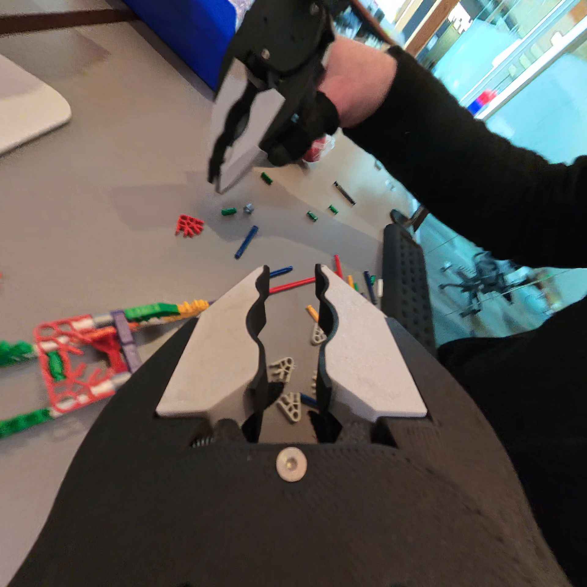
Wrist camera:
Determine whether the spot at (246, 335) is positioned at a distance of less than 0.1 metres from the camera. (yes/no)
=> yes
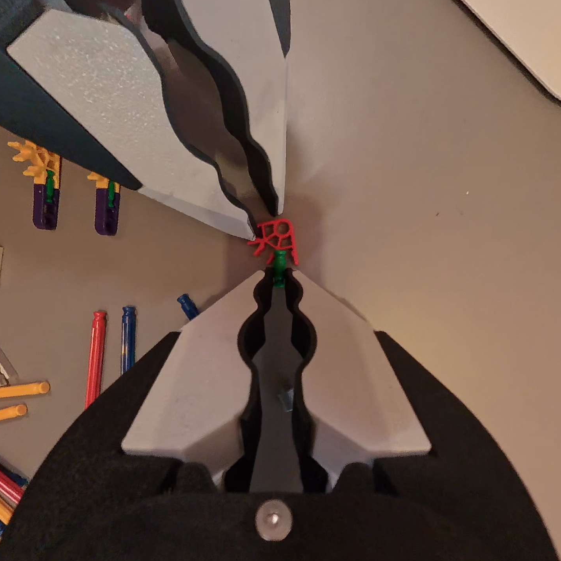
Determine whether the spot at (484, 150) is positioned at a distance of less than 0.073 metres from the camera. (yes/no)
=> no
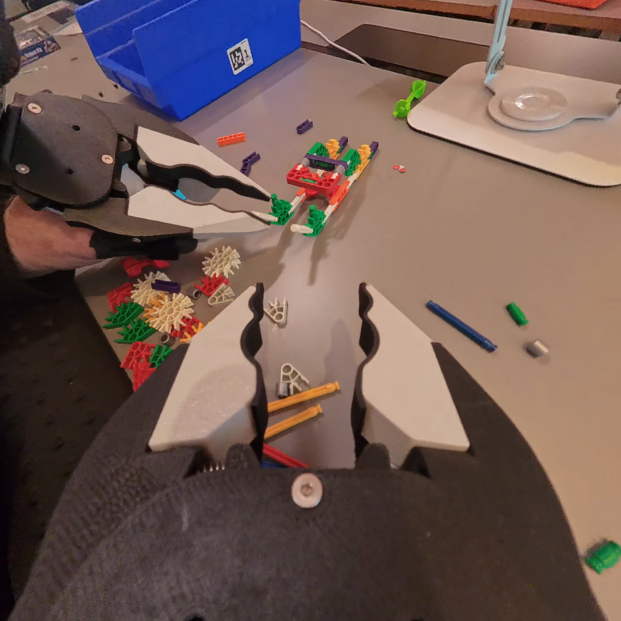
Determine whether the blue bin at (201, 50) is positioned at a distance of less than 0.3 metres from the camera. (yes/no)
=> no
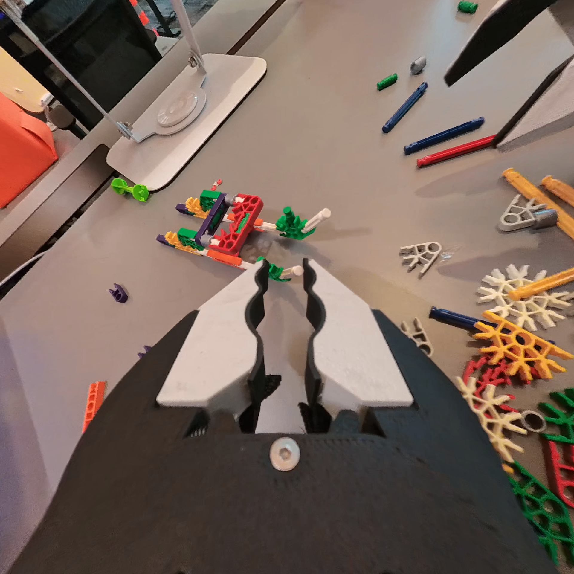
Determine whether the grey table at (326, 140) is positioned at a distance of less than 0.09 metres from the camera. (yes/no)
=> no
